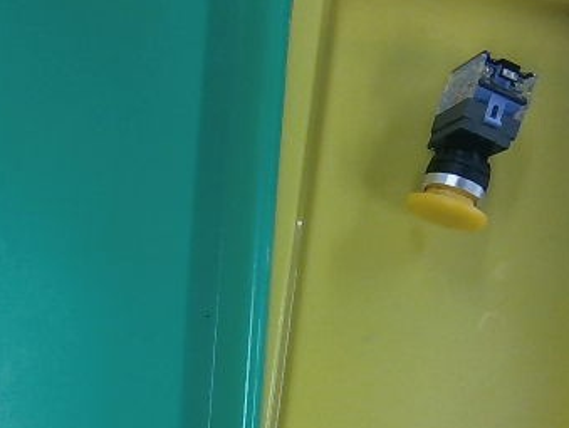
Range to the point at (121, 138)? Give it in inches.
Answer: 14.4
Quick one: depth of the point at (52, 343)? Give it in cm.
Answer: 35.6
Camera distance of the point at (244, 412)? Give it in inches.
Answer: 13.7
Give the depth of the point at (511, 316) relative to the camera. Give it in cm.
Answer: 41.2
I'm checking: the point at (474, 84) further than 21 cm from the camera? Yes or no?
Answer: yes
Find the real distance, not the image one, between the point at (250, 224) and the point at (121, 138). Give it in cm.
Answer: 7.4
